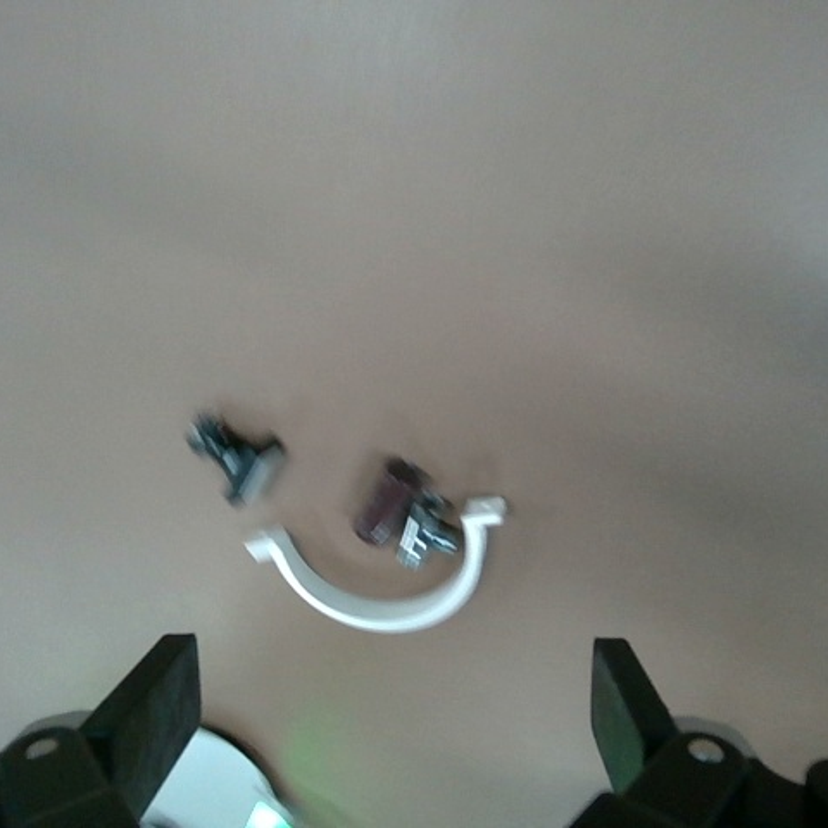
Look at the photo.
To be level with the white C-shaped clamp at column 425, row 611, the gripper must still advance 0.344 meters.
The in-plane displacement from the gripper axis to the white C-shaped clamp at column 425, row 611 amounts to 0.001 meters right and 0.115 meters down.
